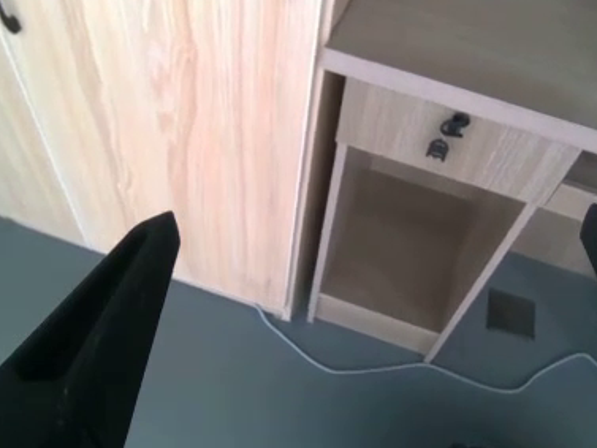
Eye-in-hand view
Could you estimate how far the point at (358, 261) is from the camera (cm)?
Around 112.9 cm.

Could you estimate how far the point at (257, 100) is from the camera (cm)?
Around 69.7 cm.

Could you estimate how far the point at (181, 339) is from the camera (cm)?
Around 112.3 cm.

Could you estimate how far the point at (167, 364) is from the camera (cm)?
Around 108.5 cm.

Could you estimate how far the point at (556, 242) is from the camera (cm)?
Around 126.5 cm.

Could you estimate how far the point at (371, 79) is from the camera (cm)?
Around 61.5 cm.

